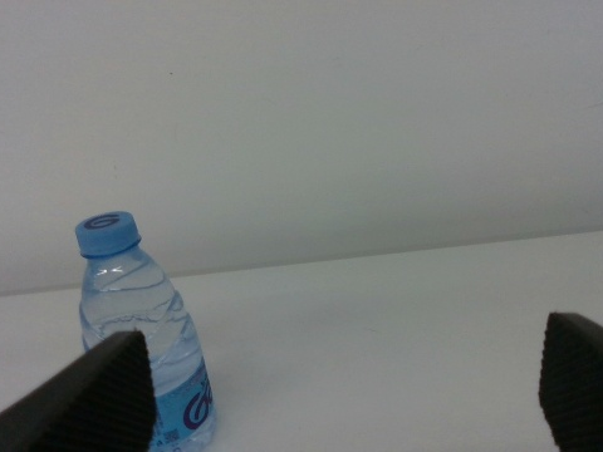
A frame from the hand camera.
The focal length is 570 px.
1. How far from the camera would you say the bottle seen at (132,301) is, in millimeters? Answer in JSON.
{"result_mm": 325}
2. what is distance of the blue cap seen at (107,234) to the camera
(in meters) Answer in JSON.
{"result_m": 0.325}
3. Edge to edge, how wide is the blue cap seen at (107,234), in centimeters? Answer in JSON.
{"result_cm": 3.2}
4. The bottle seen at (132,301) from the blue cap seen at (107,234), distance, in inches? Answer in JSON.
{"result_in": 1.6}
